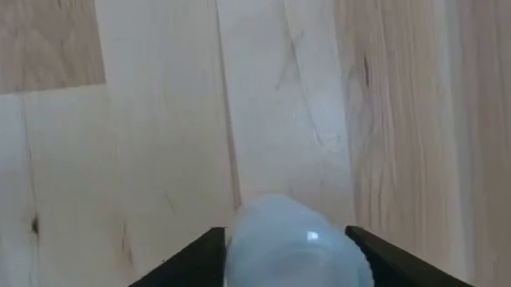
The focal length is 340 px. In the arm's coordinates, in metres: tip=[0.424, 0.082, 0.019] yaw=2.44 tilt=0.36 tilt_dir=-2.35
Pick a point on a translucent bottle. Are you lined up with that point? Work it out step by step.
Translucent bottle: pixel (269, 245)
Where the gripper would land: (285, 241)
Gap right in the image ~ -0.008 m
Gap up in the image ~ 0.005 m
Image right, in the arm's axes = (cos(yaw), sin(yaw)) = (cos(2.44), sin(2.44)) = (-0.764, 0.645)
Image up, in the arm's axes = (-sin(yaw), cos(yaw)) = (-0.645, -0.764)
Move = gap right * image right + gap up * image up = -0.008 * (-0.764, 0.645) + 0.005 * (-0.645, -0.764) = (0.003, -0.009) m
Target = tip + move = (0.424, 0.082) + (0.003, -0.009) = (0.427, 0.073) m
Length of the move = sqrt(0.003**2 + (-0.009)**2) = 0.009 m
Lined up (within 0.02 m)? 0.009 < 0.02, so yes
